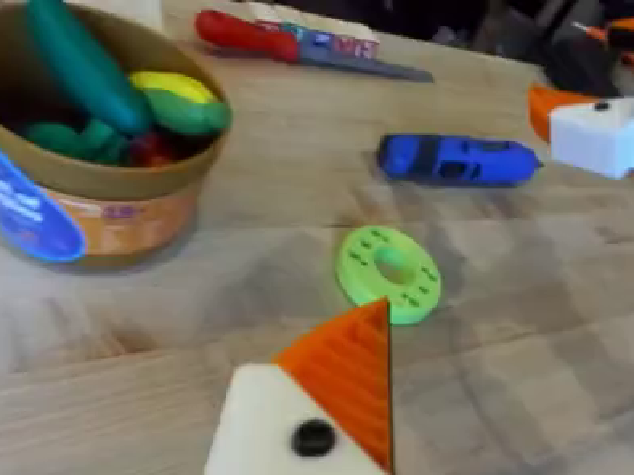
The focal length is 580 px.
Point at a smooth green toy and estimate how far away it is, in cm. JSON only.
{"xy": [387, 270], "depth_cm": 48.4}
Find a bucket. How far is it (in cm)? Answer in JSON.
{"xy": [84, 214], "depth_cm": 30.7}
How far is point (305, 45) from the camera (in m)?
0.621
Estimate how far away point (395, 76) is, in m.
0.700
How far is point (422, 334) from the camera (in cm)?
46.5
